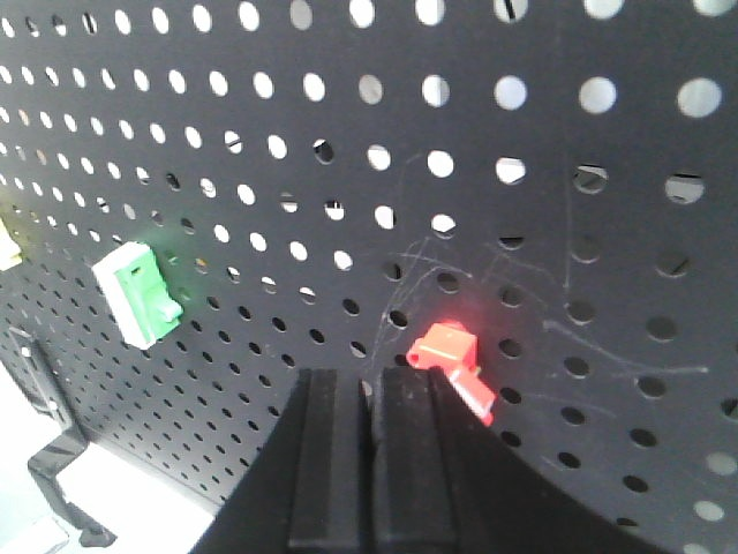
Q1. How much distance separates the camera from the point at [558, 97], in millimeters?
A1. 119mm

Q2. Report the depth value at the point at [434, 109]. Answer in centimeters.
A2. 13.4cm

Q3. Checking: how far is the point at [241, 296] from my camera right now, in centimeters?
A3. 20.8cm

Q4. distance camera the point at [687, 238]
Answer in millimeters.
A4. 118mm

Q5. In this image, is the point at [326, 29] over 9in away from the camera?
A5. nope

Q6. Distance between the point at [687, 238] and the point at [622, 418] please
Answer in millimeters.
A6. 54mm

